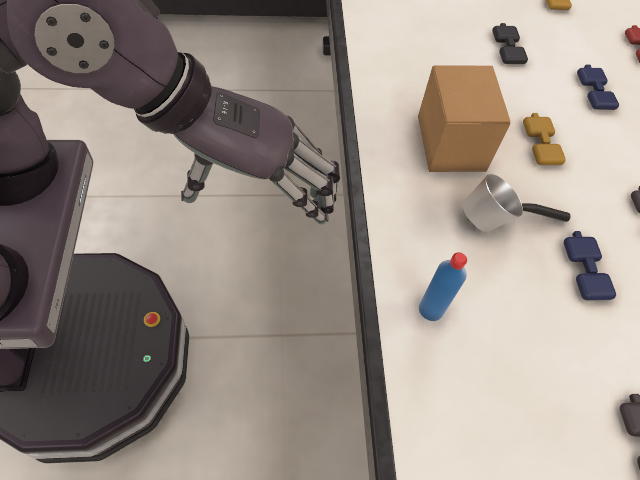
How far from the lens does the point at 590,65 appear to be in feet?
4.818

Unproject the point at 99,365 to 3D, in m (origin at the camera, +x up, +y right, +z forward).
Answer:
(-0.353, -0.620, 1.504)

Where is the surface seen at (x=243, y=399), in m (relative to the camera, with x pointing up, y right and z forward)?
(-0.516, -0.247, 1.728)

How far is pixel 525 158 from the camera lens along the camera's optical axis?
4.265 ft

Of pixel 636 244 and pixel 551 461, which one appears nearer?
pixel 551 461

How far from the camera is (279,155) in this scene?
453 mm

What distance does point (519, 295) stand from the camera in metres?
1.101

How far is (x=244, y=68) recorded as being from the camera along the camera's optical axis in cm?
254.2

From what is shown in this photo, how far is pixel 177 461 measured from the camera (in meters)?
1.620

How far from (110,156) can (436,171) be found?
150.4cm

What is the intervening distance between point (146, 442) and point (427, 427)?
1.043 m

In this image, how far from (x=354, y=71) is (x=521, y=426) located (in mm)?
953

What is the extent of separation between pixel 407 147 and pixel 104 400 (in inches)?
41.27

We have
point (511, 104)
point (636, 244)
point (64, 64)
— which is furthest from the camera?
point (511, 104)

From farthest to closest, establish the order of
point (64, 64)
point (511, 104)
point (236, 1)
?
1. point (236, 1)
2. point (511, 104)
3. point (64, 64)

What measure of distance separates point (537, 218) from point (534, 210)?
56 mm

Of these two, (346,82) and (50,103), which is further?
(50,103)

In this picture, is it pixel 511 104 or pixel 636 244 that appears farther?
pixel 511 104

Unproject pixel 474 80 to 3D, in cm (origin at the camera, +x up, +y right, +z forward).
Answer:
(35.6, 34.5, 119.3)

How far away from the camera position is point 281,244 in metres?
2.042

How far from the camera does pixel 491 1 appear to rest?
1.627 meters

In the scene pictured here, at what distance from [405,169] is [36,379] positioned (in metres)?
1.146

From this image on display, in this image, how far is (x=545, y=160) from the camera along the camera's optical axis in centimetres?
127.3
